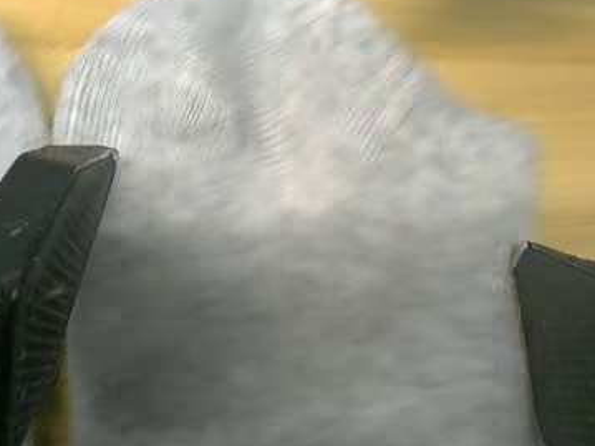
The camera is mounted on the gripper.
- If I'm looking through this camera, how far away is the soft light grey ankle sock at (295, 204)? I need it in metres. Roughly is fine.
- 0.11m.
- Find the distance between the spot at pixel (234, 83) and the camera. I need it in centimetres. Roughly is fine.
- 12cm.
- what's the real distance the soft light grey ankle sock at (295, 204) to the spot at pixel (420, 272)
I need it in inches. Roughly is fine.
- 1in.
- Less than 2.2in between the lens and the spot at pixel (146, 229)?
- No.
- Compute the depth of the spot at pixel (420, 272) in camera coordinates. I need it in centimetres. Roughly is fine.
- 11cm.
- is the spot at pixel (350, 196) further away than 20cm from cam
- No.
